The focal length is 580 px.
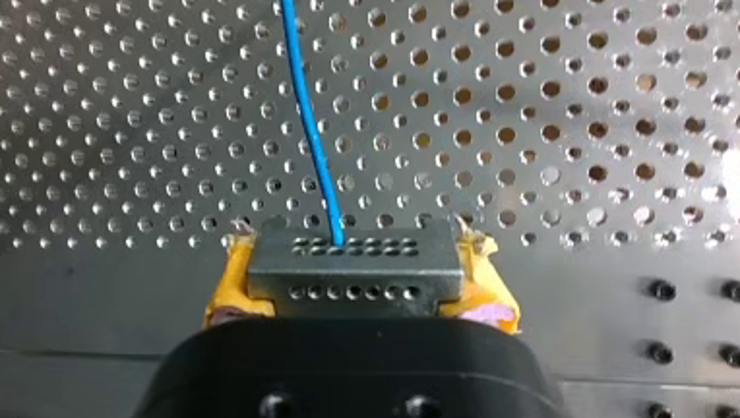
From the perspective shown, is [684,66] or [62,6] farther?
[62,6]

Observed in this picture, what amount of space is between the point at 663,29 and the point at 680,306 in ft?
0.409

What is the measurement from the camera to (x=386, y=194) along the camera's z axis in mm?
298

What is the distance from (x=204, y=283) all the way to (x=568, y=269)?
19.4 centimetres

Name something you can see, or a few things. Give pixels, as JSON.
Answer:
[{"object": "blue cable", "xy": [308, 119]}, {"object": "connector", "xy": [351, 260]}]

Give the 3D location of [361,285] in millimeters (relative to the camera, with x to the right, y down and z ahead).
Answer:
(-2, 15, 116)

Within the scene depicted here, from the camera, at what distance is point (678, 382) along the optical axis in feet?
0.889

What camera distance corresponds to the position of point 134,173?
1.086 ft

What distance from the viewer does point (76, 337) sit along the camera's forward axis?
35.1 cm

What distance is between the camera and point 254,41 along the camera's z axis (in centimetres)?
31.2

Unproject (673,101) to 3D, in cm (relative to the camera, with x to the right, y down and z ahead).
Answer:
(13.6, -4.8, 26.8)

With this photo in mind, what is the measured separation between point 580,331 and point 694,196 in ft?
0.261

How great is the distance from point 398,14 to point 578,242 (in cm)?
14.1

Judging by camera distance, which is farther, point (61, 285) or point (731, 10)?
point (61, 285)

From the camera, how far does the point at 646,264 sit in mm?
271

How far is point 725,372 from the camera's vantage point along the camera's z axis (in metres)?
0.266

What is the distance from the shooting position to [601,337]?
27.8 cm
